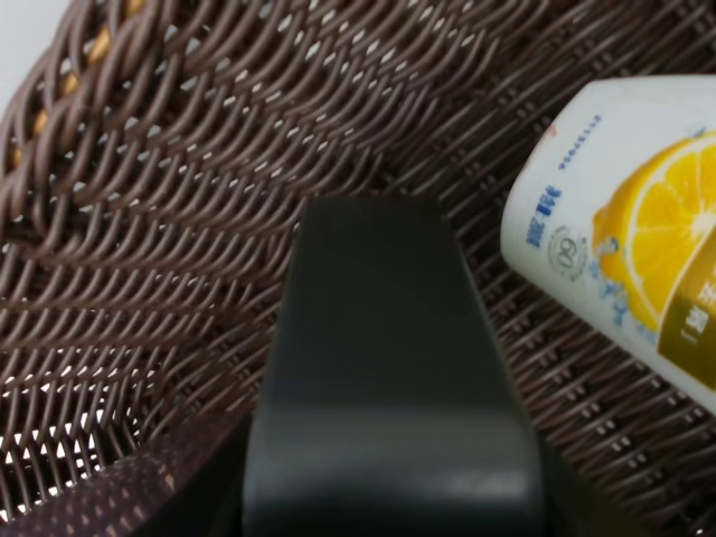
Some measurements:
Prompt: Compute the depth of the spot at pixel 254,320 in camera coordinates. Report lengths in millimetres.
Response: about 258 millimetres

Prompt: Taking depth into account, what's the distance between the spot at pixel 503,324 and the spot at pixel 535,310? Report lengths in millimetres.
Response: about 11 millimetres

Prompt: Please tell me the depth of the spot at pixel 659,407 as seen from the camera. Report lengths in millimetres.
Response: about 208 millimetres

